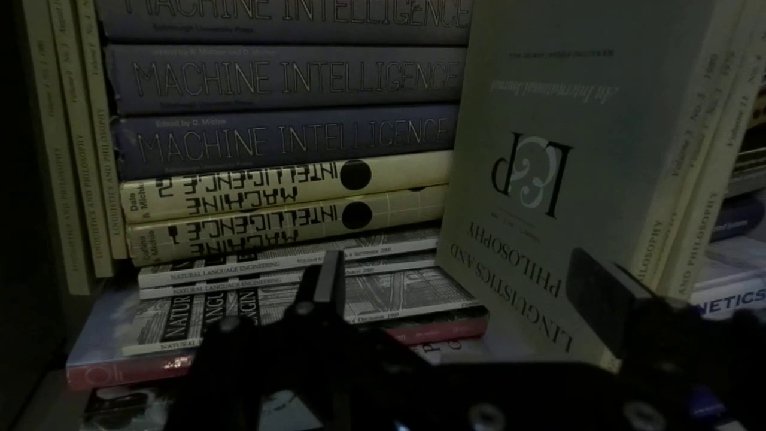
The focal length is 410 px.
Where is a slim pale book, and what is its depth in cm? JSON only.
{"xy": [578, 102], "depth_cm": 19.6}
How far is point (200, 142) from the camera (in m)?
0.259
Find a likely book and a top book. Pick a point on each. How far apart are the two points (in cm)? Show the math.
Likely book: at (171, 198), depth: about 26.4 cm
Top book: at (179, 21), depth: about 23.3 cm
Offset across the image: about 10.1 cm
Depth offset = 26.4 - 23.3 = 3.1 cm
Straight-line distance = sqrt(offset across the image^2 + depth offset^2) = sqrt(10.1^2 + 3.1^2) = 10.6 cm
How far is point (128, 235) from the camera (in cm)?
26.2
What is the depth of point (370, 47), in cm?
27.1
